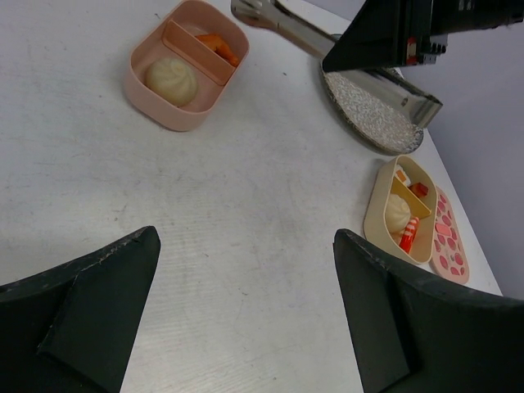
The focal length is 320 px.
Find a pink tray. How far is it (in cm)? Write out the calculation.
Location: (193, 18)
Opposite edges: (146, 38), (223, 90)
Size in pixels = sqrt((223 - 146)^2 + (90 - 38)^2) = 93 px
Actual size ≈ 11.4 cm
Depth = focal length * actual size / size in pixels = 320 * 11.4 / 93 = 39.2 cm
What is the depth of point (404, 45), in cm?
25.8
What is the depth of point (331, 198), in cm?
46.1
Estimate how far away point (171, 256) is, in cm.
31.3
